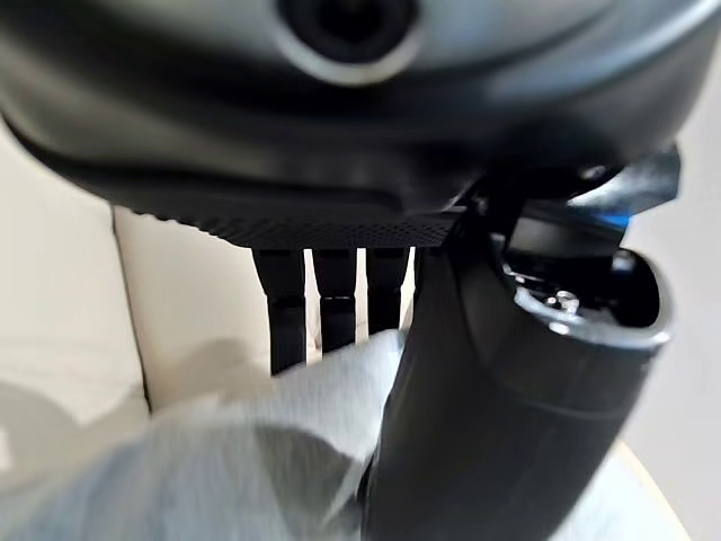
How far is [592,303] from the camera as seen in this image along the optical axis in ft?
0.207

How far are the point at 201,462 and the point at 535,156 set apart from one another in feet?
0.421

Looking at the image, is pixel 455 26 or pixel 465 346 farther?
pixel 465 346

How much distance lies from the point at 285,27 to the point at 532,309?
53mm

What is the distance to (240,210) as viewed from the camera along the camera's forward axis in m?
0.066

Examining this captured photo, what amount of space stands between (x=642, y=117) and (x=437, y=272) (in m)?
0.040

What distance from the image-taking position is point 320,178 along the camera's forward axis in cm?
5.8

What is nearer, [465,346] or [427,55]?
[427,55]

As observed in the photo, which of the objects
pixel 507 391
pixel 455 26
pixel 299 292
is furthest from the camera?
pixel 299 292

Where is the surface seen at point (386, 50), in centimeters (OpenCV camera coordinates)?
(0.1, -2.9, 4.3)

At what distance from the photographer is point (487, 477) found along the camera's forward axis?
7.0 centimetres

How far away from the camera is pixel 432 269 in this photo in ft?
0.246

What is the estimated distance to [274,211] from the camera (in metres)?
0.066

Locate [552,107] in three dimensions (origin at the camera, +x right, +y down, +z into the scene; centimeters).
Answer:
(2.4, -2.4, 4.8)

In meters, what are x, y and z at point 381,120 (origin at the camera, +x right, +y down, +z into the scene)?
(0.001, -0.023, 0.049)

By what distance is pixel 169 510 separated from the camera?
0.108 metres

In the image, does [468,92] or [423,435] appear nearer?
[468,92]

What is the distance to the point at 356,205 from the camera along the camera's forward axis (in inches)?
2.52

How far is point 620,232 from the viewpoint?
6.1cm

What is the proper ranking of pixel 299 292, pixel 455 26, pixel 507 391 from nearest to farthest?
pixel 455 26, pixel 507 391, pixel 299 292

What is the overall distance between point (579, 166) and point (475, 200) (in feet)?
0.057

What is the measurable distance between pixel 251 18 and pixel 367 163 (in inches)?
0.92
